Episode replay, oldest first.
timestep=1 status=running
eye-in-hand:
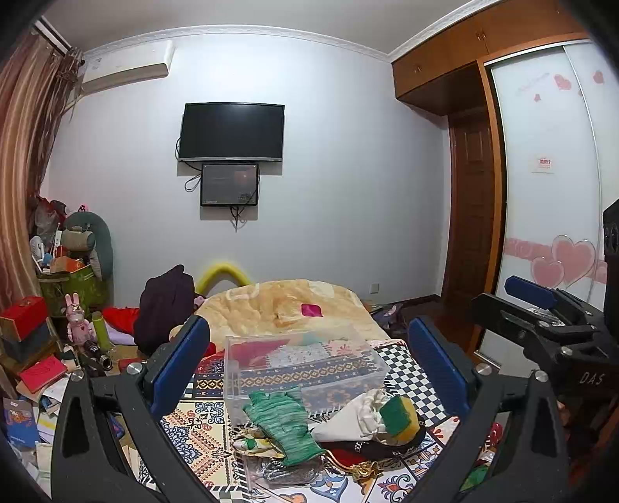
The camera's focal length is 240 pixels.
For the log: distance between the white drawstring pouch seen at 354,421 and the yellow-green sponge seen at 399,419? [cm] 6.4 cm
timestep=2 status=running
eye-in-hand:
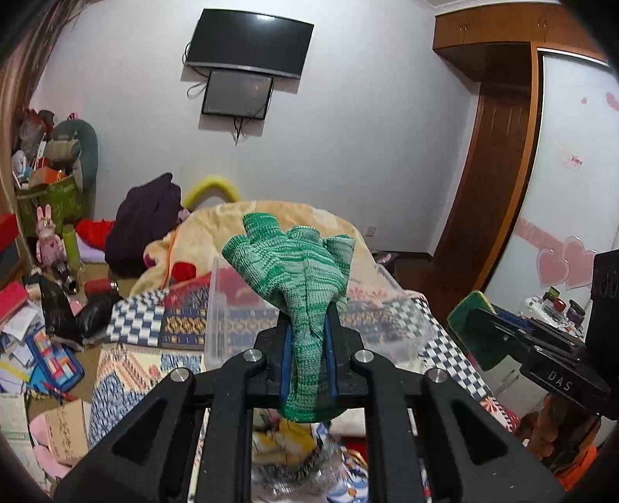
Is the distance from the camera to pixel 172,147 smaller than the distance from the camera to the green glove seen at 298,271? no
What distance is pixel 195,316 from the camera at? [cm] 29.7 cm
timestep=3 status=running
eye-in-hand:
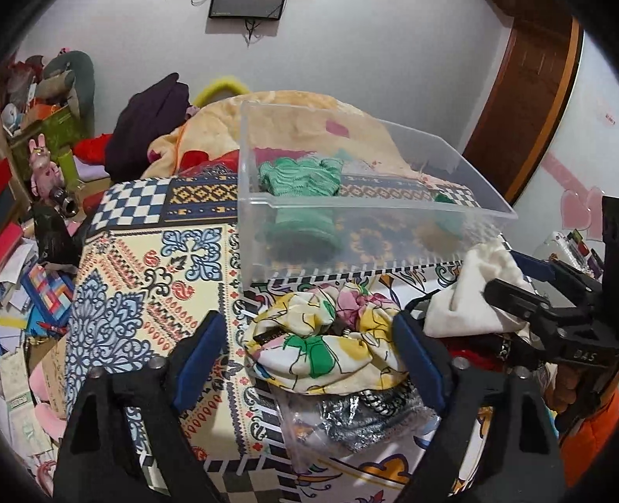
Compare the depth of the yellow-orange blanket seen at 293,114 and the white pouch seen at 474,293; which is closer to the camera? the white pouch
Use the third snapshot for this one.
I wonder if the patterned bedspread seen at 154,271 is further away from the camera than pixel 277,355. yes
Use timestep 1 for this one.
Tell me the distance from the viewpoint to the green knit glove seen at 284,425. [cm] 23.4 cm
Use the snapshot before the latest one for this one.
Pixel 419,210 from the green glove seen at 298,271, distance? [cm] 226.2 cm
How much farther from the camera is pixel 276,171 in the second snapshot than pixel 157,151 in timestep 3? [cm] 106.0 cm
